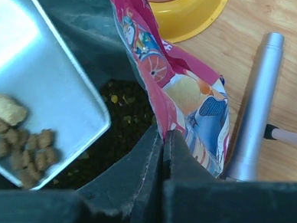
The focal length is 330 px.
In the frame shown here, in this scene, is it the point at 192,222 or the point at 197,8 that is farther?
the point at 197,8

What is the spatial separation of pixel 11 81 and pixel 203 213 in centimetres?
18.0

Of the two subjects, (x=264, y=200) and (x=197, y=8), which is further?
(x=197, y=8)

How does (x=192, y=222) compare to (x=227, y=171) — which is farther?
(x=227, y=171)

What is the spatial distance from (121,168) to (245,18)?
1.335 ft

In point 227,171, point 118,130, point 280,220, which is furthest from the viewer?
point 227,171

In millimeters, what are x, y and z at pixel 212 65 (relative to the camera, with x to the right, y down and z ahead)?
(89, -64, 447)

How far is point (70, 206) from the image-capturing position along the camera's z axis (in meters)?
0.039

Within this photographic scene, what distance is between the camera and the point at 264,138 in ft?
1.390

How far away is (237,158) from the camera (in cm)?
40.1

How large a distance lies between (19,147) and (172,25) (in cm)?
29.9

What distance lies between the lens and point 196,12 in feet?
1.409

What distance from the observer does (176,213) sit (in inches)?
1.29

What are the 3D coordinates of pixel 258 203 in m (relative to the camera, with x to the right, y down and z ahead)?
(0.011, 0.009, 0.032)

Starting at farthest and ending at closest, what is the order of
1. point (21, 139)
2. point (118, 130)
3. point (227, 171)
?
point (227, 171) > point (118, 130) > point (21, 139)

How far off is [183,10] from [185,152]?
1.113ft

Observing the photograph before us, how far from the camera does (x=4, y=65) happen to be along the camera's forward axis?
189 mm

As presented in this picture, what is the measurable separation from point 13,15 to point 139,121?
0.197 meters

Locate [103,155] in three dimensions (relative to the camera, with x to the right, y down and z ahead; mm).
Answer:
(-46, 46, 357)

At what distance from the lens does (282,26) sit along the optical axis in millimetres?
445

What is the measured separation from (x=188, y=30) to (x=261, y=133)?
169 millimetres

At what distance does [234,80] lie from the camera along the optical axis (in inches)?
17.44

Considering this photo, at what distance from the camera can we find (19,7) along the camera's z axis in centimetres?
17.9
